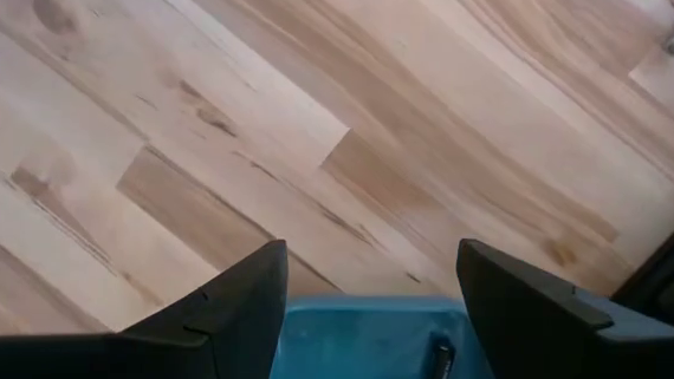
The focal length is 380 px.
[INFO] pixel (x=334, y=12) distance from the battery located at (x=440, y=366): 23.7cm
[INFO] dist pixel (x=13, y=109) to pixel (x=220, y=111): 14.6cm
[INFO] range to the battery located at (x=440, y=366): 24.8cm
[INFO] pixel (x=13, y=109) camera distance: 26.4cm
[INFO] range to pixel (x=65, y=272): 27.5cm
